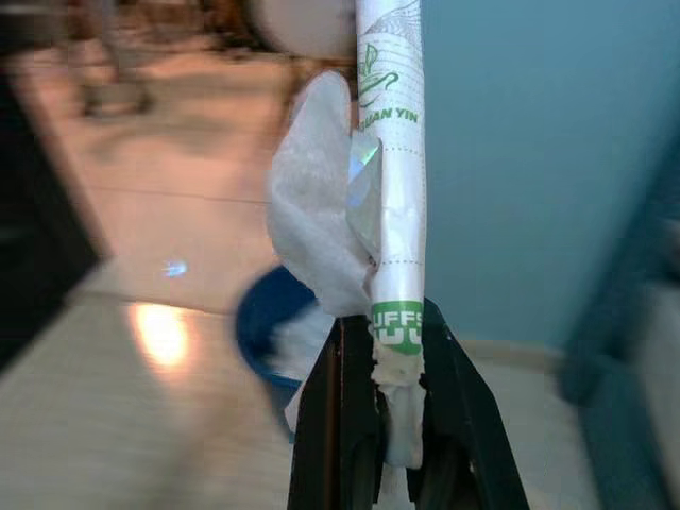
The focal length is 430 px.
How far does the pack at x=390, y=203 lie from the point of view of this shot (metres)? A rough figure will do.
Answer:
0.08 m.
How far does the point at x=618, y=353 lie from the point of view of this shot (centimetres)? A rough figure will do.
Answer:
79 cm.
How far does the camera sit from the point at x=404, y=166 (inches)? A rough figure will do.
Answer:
3 in.
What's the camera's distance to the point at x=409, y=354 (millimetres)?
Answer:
71 mm.
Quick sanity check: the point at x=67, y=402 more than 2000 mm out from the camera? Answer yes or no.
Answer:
No.
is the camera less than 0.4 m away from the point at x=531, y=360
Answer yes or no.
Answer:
No.
